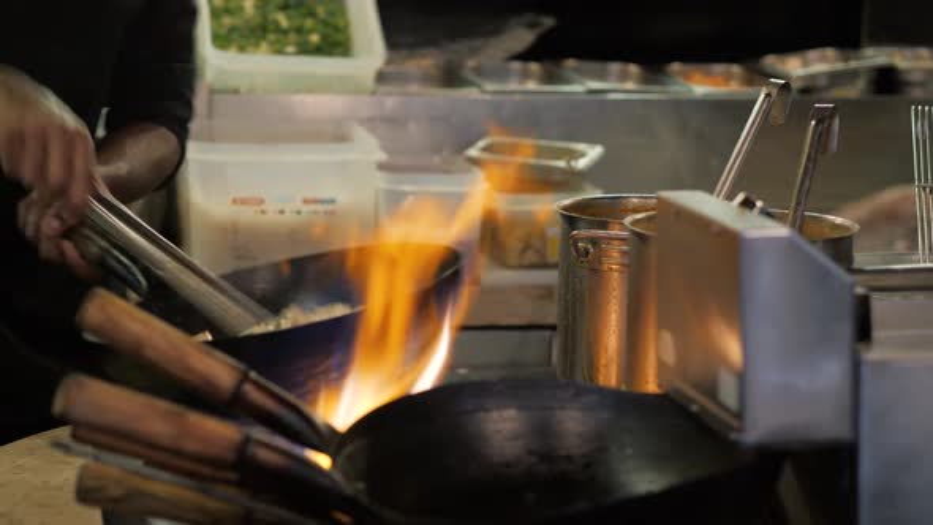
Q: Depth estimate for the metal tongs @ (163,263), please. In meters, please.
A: The range from the camera to the metal tongs @ (163,263) is 1.651 meters.
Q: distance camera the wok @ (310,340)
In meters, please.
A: From the viewpoint of this photo, the wok @ (310,340) is 1.551 meters away.
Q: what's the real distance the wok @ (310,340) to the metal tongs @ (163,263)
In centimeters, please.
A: The direct distance between the wok @ (310,340) and the metal tongs @ (163,263) works out to 18.6 centimeters.
